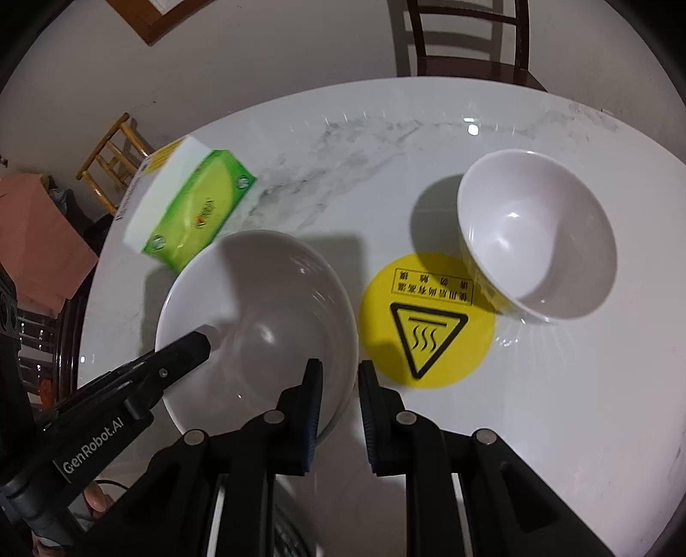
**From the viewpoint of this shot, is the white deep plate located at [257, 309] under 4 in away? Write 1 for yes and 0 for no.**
0

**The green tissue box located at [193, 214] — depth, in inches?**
8.5 in

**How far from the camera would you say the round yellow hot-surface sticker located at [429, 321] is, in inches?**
6.8 in

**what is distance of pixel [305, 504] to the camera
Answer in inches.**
6.2 in

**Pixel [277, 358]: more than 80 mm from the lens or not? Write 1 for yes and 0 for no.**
1

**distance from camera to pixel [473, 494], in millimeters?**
50 mm

